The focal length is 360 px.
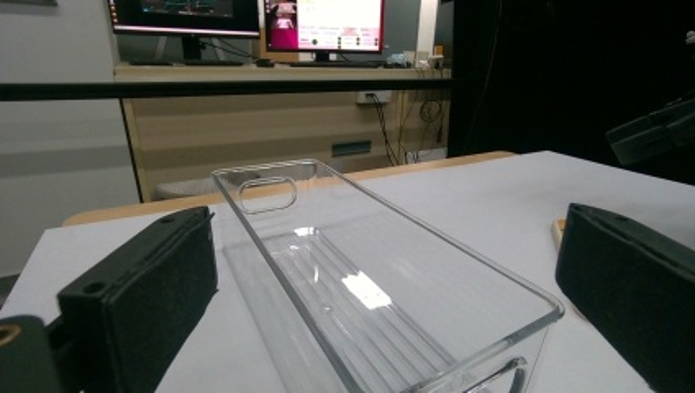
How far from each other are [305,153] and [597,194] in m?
1.302

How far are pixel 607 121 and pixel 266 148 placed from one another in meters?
1.299

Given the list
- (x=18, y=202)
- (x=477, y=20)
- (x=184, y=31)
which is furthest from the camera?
(x=184, y=31)

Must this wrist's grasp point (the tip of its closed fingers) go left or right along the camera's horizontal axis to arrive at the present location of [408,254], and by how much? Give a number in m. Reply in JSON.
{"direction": "right", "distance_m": 0.030}

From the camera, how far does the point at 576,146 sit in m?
1.351

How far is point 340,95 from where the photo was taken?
161.5 cm

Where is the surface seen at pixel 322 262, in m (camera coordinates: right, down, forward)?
(-0.023, 0.058, 0.310)

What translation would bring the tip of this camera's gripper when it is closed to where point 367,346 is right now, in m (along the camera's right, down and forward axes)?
(0.003, 0.086, 0.108)

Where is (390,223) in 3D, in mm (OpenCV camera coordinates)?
(29, 19, 245)

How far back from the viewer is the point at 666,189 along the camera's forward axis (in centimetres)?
50.3

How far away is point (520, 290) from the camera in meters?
0.161

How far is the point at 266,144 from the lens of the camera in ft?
5.074

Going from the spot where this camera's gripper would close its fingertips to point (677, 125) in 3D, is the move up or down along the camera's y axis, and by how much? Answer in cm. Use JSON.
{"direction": "up", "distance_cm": 7.1}

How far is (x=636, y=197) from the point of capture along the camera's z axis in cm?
47.6

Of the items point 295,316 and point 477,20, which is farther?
point 477,20

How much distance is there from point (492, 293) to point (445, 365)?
63mm

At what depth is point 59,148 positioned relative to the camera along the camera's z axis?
3.825 feet

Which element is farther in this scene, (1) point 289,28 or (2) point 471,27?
(1) point 289,28

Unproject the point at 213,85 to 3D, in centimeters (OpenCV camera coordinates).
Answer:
(-40.3, -33.1, 106.2)

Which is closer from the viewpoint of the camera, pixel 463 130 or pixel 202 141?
pixel 202 141

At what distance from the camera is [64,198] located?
1.217m

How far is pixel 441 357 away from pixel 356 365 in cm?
5.2

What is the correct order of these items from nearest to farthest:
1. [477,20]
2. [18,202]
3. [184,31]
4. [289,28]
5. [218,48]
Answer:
[18,202] → [477,20] → [184,31] → [289,28] → [218,48]

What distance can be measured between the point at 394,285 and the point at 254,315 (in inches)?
3.92

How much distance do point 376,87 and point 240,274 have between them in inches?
44.50

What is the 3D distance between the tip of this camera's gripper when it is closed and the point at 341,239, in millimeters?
208

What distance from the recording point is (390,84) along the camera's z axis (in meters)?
1.321
